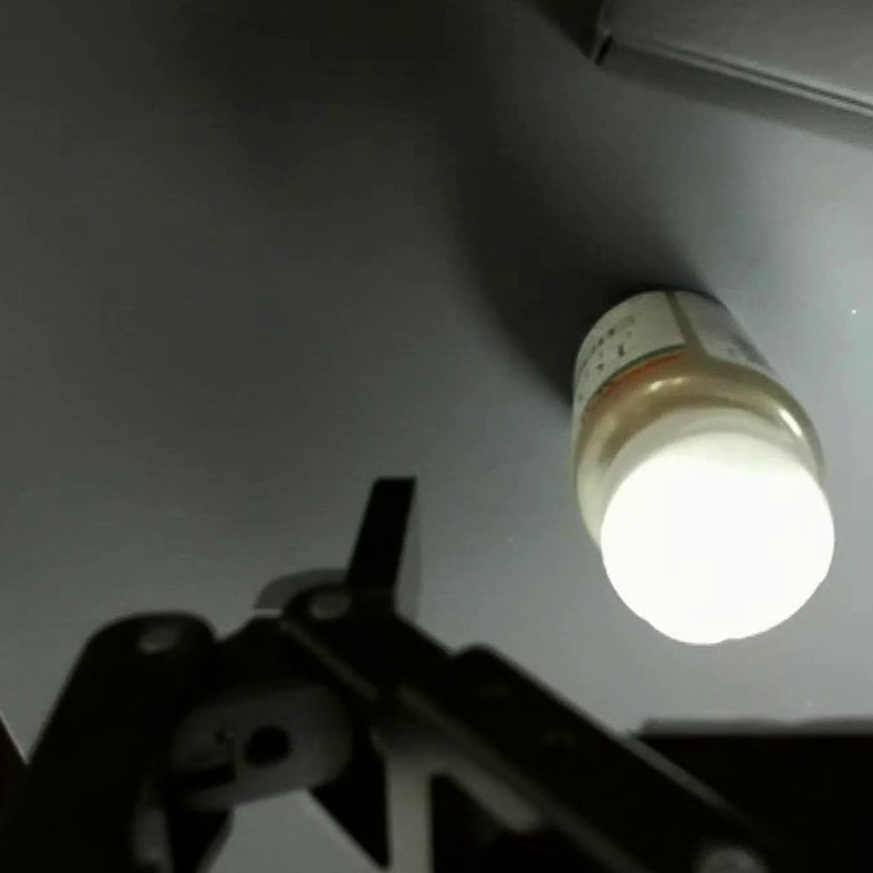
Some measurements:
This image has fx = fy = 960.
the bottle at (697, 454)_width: 0.046 m.
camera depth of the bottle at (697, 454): 0.164 m.
